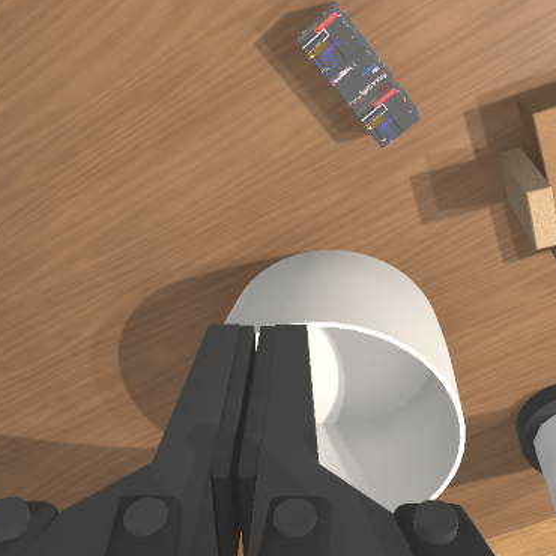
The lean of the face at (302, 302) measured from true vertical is 1°.
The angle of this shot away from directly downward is 30°.
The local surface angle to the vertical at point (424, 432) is 2°.
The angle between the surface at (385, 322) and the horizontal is 90°.
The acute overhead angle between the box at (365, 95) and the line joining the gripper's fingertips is 49°.
